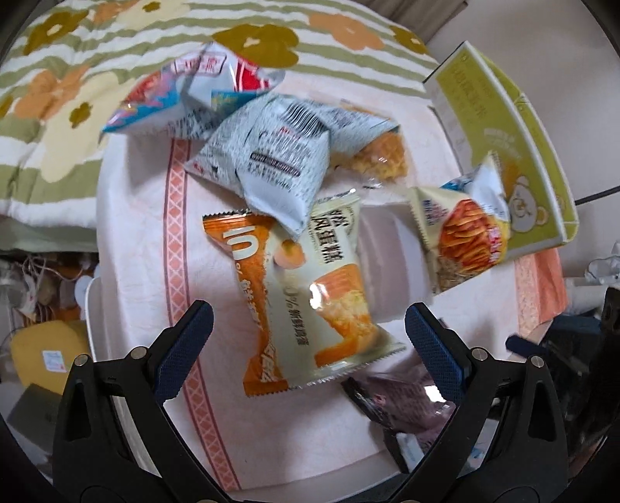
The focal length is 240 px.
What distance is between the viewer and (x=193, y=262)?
152 mm

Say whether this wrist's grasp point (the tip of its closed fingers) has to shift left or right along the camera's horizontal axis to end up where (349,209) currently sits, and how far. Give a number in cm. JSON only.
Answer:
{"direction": "right", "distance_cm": 2.6}

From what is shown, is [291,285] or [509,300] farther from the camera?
[509,300]

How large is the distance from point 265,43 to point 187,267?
625 mm

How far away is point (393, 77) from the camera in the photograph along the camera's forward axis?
1.999ft

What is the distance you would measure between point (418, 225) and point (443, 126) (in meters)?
0.240

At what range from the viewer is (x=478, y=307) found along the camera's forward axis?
0.765 feet

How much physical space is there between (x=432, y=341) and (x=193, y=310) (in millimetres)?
103

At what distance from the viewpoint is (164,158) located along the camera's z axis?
160 millimetres

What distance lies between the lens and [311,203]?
11.7 centimetres

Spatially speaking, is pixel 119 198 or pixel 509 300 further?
pixel 509 300

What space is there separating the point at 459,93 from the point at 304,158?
0.302 m

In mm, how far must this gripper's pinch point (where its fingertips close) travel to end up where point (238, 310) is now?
57

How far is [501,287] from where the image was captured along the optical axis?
0.854ft

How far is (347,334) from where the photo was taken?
4.75 inches

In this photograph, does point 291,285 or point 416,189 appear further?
point 416,189

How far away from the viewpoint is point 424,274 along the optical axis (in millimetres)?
173

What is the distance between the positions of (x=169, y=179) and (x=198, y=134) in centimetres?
4.1

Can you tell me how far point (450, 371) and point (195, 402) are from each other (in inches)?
6.43

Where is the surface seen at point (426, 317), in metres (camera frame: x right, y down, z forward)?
(0.052, 0.035, 0.094)

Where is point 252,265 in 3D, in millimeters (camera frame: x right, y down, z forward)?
(-30, 14, 123)

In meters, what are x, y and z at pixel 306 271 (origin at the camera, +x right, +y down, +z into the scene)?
(-0.002, 0.017, 0.125)

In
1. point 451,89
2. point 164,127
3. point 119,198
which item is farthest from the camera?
point 451,89

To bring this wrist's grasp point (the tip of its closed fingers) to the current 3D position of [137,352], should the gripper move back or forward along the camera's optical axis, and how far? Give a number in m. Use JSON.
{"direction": "back", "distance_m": 0.069}

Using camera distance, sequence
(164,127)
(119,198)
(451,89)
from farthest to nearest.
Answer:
(451,89)
(119,198)
(164,127)

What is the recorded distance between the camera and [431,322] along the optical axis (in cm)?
8.9

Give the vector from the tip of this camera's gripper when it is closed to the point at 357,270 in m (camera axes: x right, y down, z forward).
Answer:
(0.027, -0.017, 0.002)
